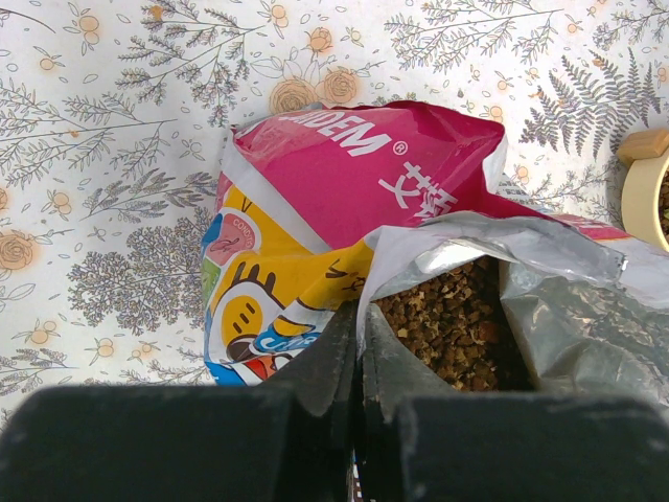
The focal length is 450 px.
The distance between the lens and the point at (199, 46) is 355 millimetres.
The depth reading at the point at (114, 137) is 353 millimetres.
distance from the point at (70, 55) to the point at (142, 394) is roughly 389 millimetres
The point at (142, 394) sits 35 millimetres from the camera.
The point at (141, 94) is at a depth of 353 millimetres.
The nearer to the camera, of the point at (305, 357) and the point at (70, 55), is the point at (305, 357).
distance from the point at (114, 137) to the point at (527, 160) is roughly 348 millimetres
